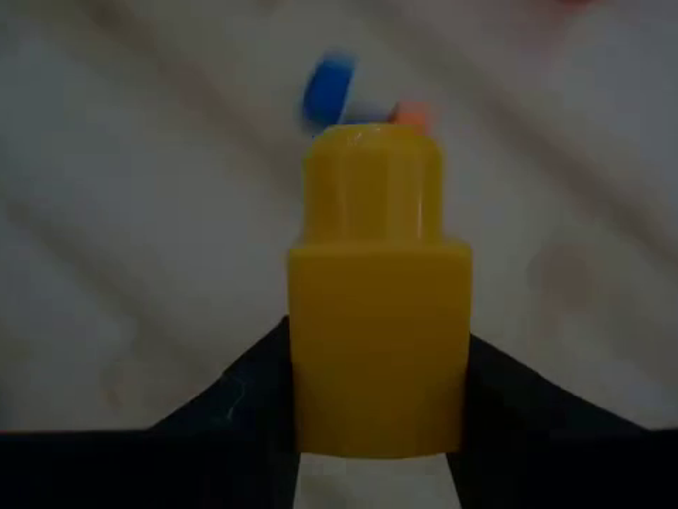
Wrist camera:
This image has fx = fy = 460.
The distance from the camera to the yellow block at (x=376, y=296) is 0.081 metres.
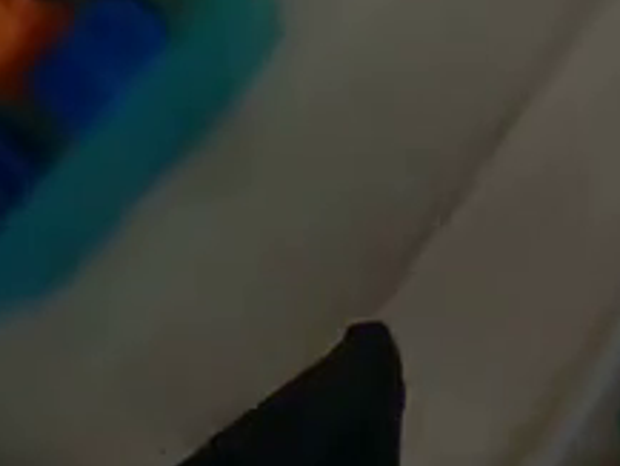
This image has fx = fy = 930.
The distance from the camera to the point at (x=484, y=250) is 0.231 metres.
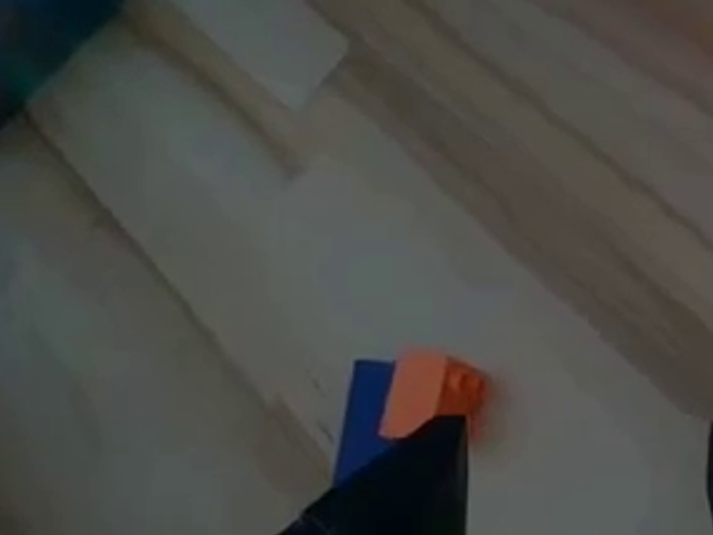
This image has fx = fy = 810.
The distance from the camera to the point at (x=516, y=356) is 0.296 metres.
